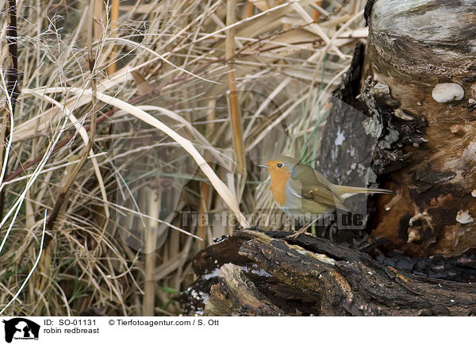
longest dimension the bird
Around 13.7 centimeters
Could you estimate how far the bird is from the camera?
Around 79.0 centimeters
